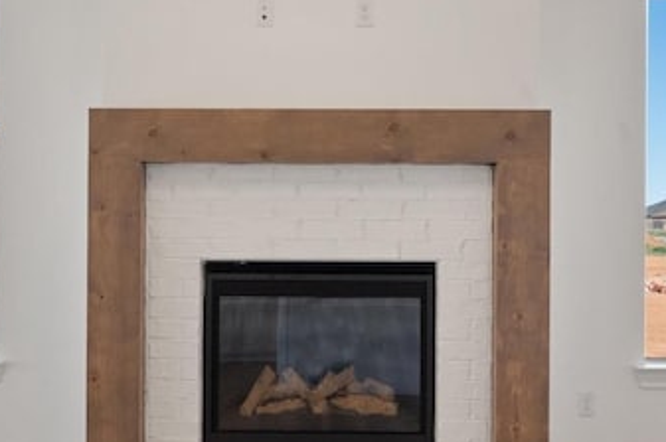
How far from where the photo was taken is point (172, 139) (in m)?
2.80

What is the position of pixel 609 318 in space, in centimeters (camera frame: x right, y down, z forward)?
(121, 43, 352)

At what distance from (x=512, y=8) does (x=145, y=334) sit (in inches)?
69.3

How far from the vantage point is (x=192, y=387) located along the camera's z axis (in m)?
2.87

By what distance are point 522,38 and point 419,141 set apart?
0.53 meters

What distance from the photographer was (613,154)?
11.6 ft

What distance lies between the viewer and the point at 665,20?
366cm

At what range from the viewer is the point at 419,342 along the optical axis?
293 centimetres

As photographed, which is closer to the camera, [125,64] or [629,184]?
[125,64]

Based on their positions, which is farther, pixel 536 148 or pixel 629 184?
pixel 629 184

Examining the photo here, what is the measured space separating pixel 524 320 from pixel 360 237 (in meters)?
0.65

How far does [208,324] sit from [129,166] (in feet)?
2.09

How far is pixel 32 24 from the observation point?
3.49 m

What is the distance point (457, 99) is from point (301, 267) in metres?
0.83

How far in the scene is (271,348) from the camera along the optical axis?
2.95m

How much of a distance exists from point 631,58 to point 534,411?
1.68m

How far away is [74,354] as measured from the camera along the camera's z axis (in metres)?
3.50

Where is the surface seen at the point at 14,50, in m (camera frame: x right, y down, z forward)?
(-1.40, -0.75, 3.49)

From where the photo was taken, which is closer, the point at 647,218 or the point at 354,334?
the point at 354,334

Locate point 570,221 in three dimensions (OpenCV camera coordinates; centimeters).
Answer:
(104, 0, 352)

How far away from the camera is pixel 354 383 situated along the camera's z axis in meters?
2.96
